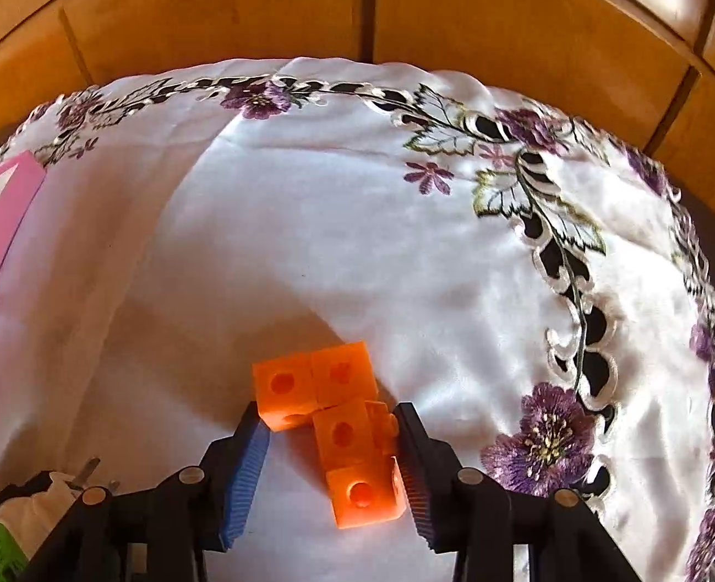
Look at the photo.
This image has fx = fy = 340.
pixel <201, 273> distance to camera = 14.1 centimetres
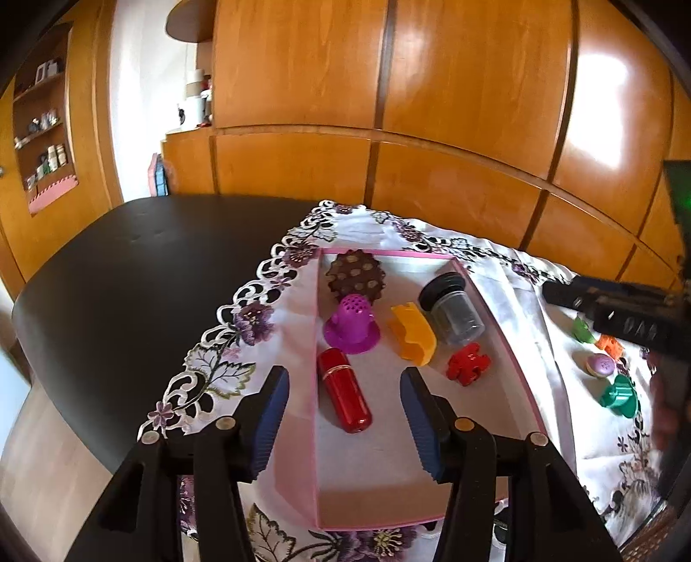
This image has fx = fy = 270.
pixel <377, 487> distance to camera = 15.6 centimetres
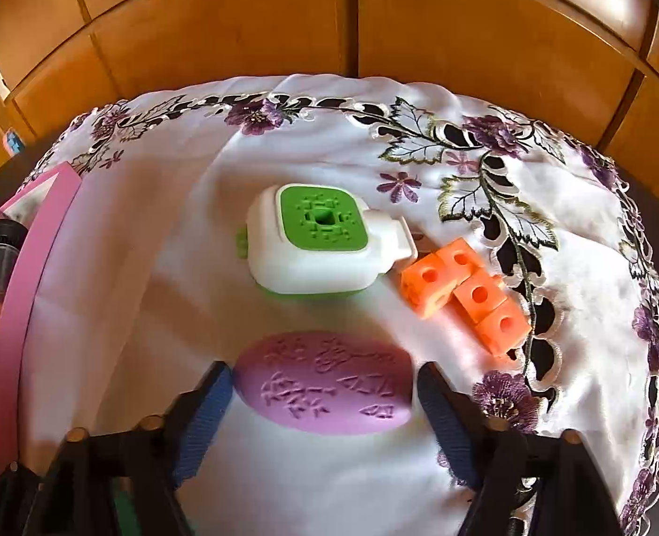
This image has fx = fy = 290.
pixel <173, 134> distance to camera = 22.0 centimetres
